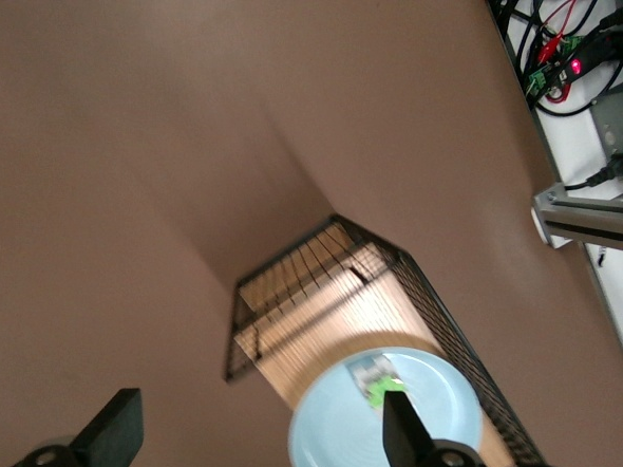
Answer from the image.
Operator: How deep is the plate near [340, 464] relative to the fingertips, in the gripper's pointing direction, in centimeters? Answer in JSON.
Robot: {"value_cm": 23.0}
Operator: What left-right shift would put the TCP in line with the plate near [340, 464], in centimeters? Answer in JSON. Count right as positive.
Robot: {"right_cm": 6.2}
